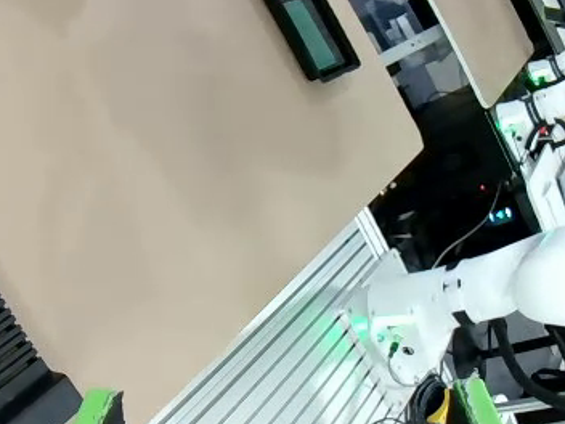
Work out how far the PCB at (x=305, y=20) is from pixel (x=389, y=26).
Answer:
57.6 inches
Report the depth value at the PCB at (x=305, y=20).
Answer:
35.6 inches
Looking at this photo, what's the depth of pixel (x=284, y=402)?
Answer:
33.1 inches
Could you estimate how far pixel (x=108, y=413) is from the camera?
Answer:
4.9 inches
Could you tell me how far apart pixel (x=432, y=360) and pixel (x=400, y=20) really are?
Answer:
60.2 inches
What depth does the camera see pixel (x=432, y=360) at?
Answer:
41.2 inches
State how much farther from the camera pixel (x=389, y=26) is than pixel (x=124, y=98).
Answer:
64.5 inches
